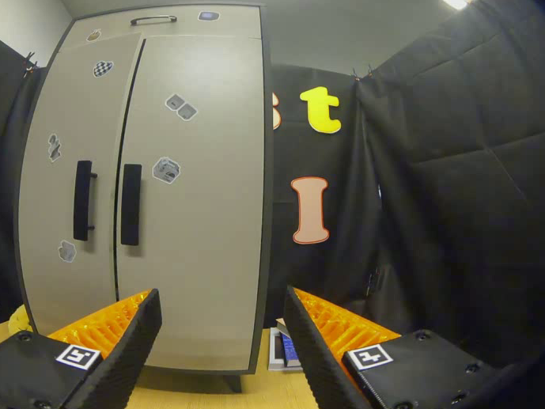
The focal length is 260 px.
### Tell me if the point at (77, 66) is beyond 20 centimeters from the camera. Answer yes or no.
Yes.

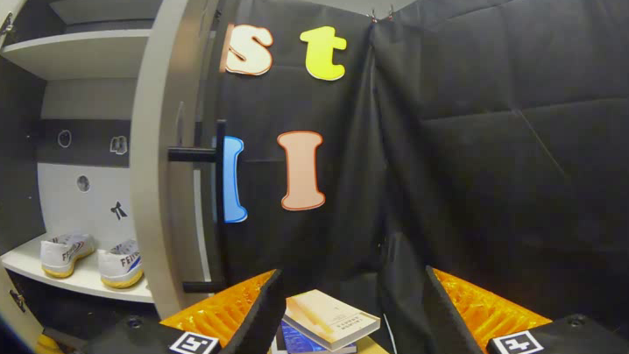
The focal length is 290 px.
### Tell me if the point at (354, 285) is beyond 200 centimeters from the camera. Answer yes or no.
No.

